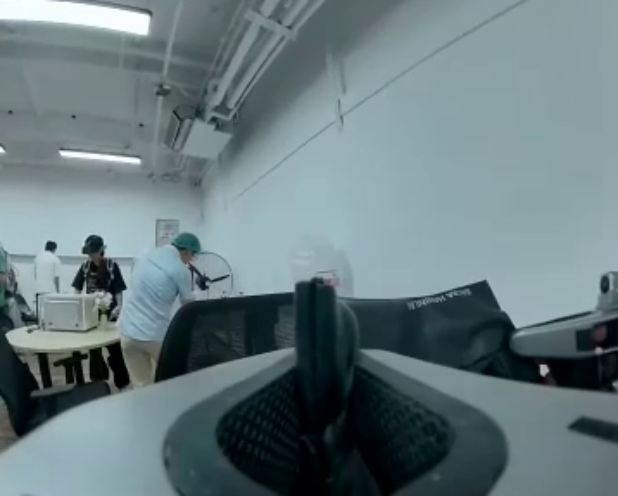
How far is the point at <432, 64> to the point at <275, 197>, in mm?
1769 mm
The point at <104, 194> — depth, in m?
4.326 m
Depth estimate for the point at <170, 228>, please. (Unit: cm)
517.9 cm
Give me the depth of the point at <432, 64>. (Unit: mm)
1032 mm
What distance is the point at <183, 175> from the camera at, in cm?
514.5 cm
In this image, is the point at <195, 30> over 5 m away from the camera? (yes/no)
no
